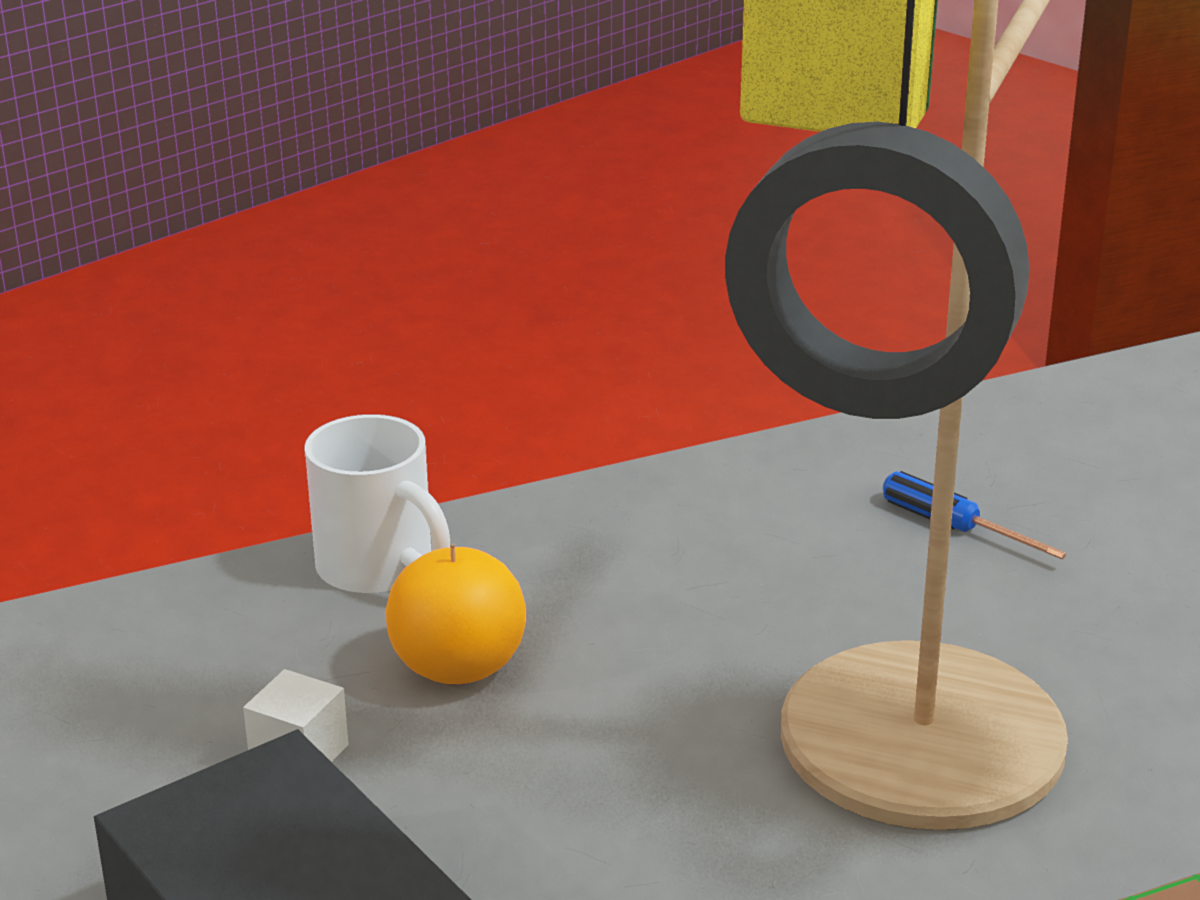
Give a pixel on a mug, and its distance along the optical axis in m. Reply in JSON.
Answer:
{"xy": [370, 504], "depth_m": 1.169}

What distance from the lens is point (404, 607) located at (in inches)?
43.02

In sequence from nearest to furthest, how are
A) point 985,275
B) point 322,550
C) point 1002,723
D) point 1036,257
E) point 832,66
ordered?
1. point 985,275
2. point 832,66
3. point 1002,723
4. point 322,550
5. point 1036,257

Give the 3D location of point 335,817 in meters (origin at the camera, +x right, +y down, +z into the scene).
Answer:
(-0.117, 0.162, 0.937)

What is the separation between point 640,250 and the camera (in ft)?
12.599

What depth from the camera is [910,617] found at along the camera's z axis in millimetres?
1174

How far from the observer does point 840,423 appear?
136.3 cm

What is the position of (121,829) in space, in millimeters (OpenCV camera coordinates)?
(-210, 167, 931)

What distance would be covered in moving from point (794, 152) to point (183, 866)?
0.405 metres

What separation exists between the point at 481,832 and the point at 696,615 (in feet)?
0.699

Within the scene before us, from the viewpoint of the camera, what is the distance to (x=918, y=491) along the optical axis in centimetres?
125.6

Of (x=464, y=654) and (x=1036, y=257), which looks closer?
(x=464, y=654)

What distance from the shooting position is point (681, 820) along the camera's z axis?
1.026 m

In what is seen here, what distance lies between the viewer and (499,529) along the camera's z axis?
1255 millimetres

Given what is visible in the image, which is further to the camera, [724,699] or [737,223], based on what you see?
[724,699]

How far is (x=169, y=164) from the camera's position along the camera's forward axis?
3.852 metres

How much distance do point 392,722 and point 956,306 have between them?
36.6 centimetres

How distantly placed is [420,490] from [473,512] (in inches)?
4.49

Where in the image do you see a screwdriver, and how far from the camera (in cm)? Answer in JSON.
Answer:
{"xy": [964, 511], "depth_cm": 123.7}
